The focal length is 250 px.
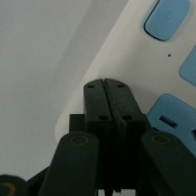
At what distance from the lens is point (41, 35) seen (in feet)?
0.432

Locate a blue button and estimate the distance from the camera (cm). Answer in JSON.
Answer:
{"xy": [165, 14], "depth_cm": 9.6}

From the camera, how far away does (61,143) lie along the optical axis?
0.230ft

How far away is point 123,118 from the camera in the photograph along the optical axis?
3.03 inches

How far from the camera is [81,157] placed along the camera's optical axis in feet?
0.212

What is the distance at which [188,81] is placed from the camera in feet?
0.340

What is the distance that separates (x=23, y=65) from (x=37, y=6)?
0.033m

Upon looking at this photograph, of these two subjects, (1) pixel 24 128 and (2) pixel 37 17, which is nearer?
(2) pixel 37 17

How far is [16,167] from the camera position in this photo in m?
0.159

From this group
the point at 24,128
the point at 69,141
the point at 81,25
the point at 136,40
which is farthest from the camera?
the point at 24,128

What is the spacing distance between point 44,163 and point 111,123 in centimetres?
9.5

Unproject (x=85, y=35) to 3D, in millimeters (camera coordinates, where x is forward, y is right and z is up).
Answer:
(130, -7, 33)

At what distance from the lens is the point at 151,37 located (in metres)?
0.100

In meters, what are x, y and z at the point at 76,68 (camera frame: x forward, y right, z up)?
(0.136, -0.012, 0.016)

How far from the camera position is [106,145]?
78mm

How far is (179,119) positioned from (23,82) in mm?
85

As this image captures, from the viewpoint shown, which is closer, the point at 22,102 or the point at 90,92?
the point at 90,92

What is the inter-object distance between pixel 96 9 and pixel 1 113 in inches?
3.22
